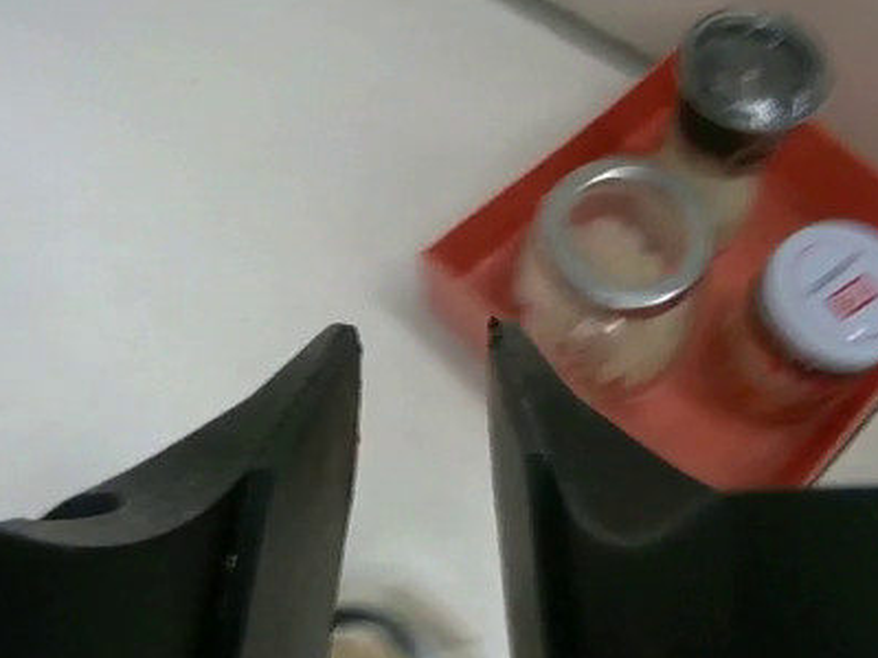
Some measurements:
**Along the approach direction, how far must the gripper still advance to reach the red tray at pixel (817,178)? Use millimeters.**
~224 millimeters.

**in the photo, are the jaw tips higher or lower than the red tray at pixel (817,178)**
Lower.

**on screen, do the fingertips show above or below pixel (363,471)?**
Above.

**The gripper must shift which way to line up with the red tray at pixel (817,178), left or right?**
Right.

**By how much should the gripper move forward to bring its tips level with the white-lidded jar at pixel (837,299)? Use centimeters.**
~11.6 centimeters.

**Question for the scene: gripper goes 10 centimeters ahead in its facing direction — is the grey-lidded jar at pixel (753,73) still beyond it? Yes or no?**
Yes.

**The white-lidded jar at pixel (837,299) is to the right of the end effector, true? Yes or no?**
Yes.

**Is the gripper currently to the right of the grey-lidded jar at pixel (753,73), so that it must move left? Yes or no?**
No.

